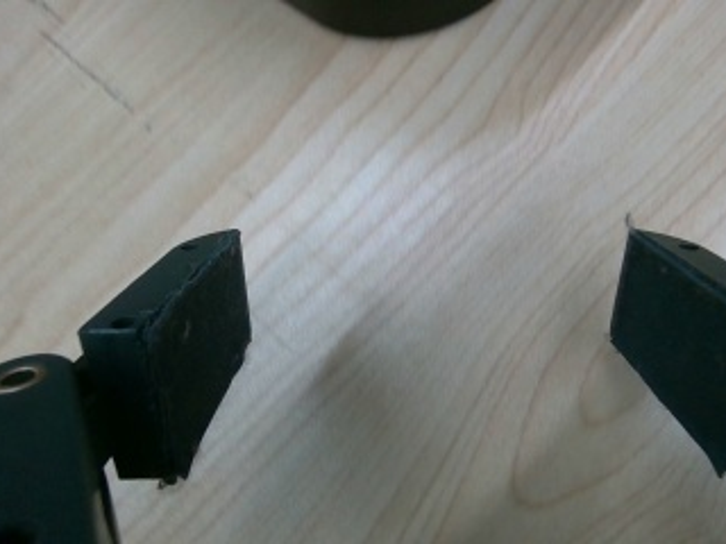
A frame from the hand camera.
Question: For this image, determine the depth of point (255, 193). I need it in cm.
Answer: 14.1

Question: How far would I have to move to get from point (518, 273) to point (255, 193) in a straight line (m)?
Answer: 0.075

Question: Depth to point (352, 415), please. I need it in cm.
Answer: 11.4

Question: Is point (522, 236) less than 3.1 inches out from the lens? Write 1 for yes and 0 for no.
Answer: 0

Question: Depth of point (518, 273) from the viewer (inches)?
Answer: 4.5

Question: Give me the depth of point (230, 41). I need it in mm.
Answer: 163

